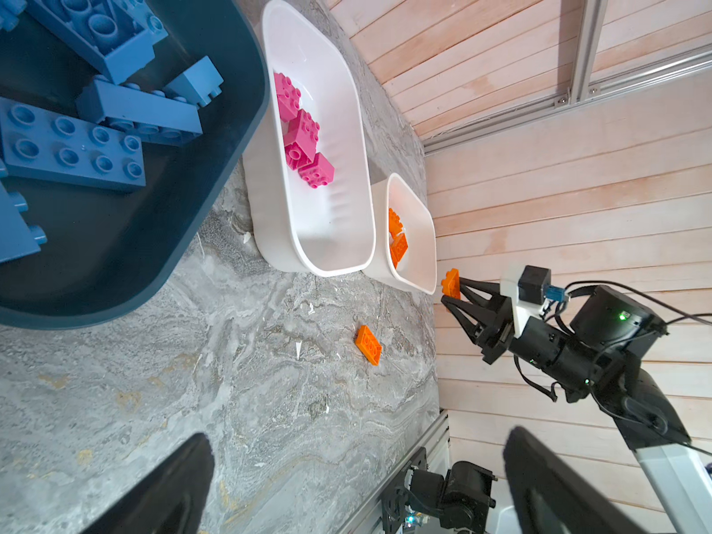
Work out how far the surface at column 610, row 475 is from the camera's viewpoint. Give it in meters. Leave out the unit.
0.650
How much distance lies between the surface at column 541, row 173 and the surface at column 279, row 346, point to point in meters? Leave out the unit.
0.784
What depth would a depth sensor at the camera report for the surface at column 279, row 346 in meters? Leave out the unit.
0.322
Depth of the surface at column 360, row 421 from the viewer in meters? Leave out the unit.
0.445
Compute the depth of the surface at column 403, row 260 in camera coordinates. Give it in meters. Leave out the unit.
0.640
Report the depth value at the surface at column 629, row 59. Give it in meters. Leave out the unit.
0.661
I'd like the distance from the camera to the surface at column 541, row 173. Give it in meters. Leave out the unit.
0.776
